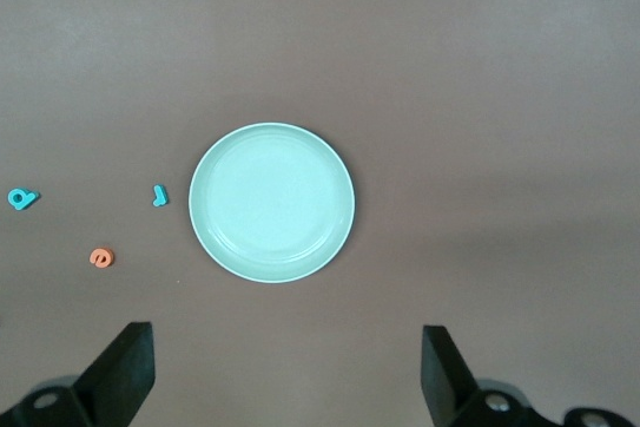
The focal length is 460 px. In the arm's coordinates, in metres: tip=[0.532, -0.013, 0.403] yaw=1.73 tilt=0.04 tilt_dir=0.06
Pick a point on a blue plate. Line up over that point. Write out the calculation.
Blue plate: at (270, 196)
Going straight down, the gripper lands at: (311, 167)
Offset right in the picture ≈ -0.051 m
Offset up in the picture ≈ -0.036 m
Picture right, in the arm's axes = (cos(yaw), sin(yaw)) = (cos(1.73), sin(1.73)) = (-0.159, 0.987)
Picture up, in the arm's axes = (-sin(yaw), cos(yaw)) = (-0.987, -0.159)
Move = offset right × picture right + offset up × picture up = -0.051 × (-0.159, 0.987) + (-0.036) × (-0.987, -0.159) = (0.044, -0.045) m
Target = tip + move = (0.532, -0.013) + (0.044, -0.045) = (0.576, -0.058) m
Distance to move = √(0.044² + (-0.045)²) = 0.063 m
Lined up before the move (within 0.02 m)? 0.063 ≥ 0.02, so no
